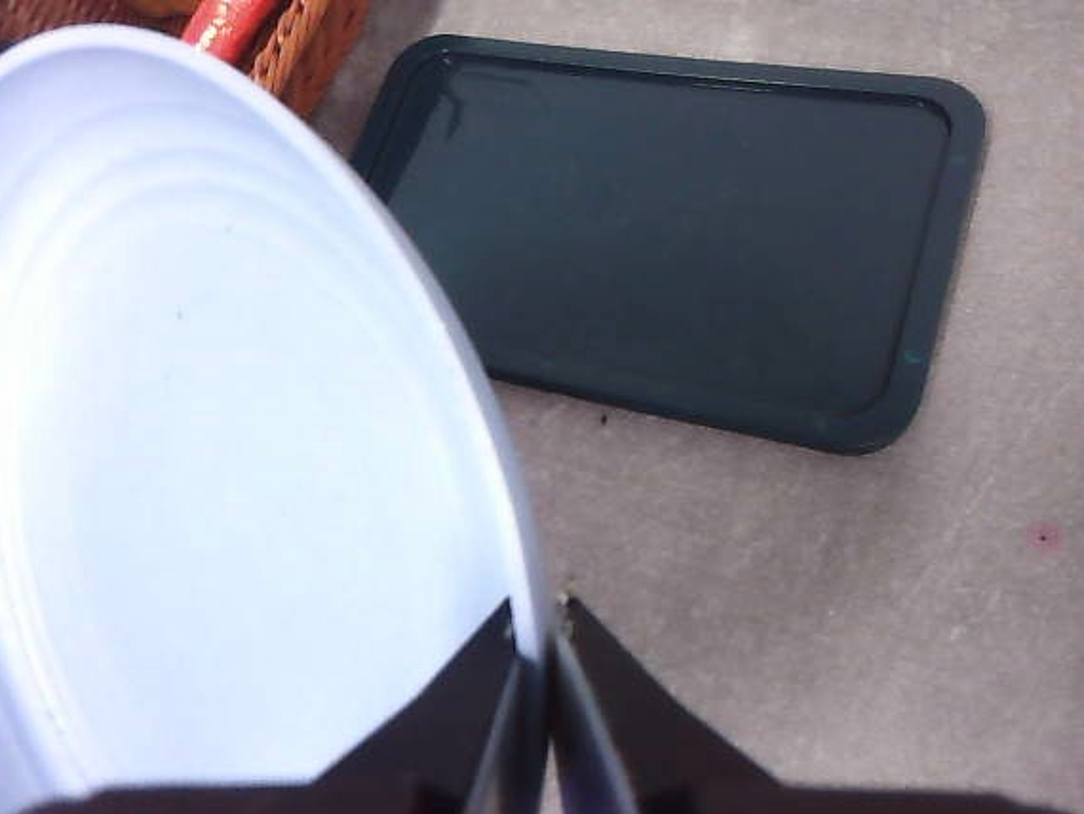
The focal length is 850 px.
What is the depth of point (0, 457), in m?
0.201
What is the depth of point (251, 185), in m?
0.149
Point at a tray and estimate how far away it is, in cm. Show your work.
Position in the image: (716, 229)
Edges: (352, 152), (951, 280)
Apparent size = sqrt((951 - 352)^2 + (280 - 152)^2) = 613 px
Real size: about 27.7 cm
Depth = focal length * real size / apparent size = 850 * 27.7 / 613 = 38.4 cm
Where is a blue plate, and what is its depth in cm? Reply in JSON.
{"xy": [204, 438], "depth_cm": 17.5}
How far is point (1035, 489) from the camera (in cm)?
30.0
